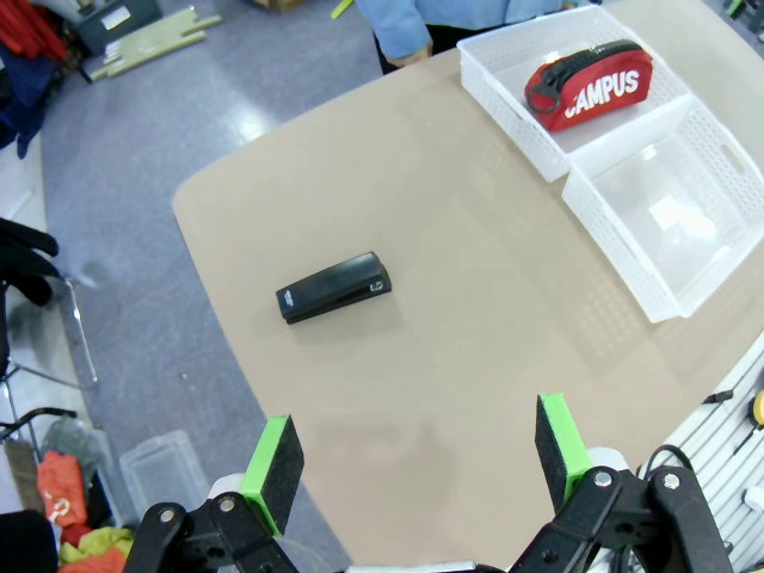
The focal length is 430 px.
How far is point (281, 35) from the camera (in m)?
1.866
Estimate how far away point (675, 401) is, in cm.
41.6
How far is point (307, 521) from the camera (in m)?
1.196
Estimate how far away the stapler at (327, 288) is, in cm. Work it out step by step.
True size ≈ 11.5 cm
Edges: (279, 305), (386, 269)
Apparent size = √((386 − 279)² + (305 − 269)²) = 113 px
Distance from the camera = focal length × true size ÷ apparent size = 430 × 11.5 ÷ 113 = 43.8 cm
